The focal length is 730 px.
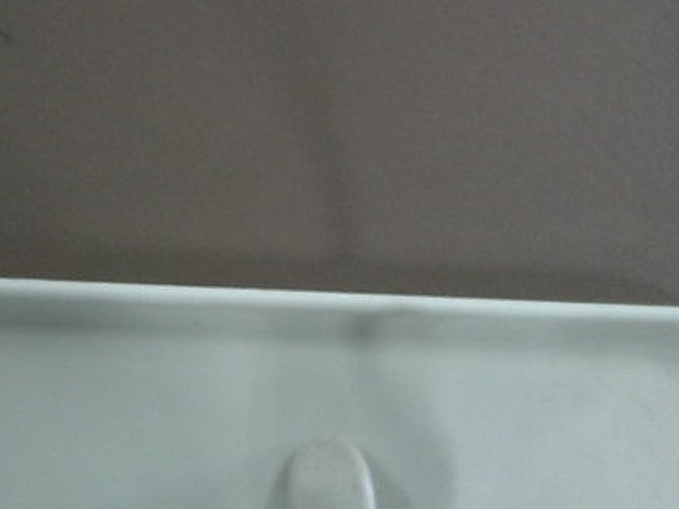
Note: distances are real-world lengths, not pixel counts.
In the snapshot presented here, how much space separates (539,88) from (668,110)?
0.031 m

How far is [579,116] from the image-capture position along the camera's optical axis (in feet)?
0.538

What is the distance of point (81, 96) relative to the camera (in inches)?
5.91

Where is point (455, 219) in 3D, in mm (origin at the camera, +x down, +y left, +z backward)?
(-8, -25, -161)

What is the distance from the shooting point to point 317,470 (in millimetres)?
153

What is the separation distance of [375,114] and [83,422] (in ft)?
0.295

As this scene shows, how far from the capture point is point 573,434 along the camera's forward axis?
0.162m

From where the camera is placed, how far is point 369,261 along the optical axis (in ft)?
0.520

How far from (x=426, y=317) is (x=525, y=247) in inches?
1.09

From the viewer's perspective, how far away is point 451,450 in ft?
0.524

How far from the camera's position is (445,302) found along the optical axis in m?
0.158

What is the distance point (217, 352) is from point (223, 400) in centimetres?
1.0

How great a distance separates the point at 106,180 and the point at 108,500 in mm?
67

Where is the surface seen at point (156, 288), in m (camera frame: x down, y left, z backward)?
(0.007, 0.038, -0.151)

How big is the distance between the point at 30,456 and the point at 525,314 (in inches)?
4.27

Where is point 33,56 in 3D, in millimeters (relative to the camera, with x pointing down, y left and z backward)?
(-41, 64, -149)

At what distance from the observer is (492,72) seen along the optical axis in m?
0.161

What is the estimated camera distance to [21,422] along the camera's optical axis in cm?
14.9
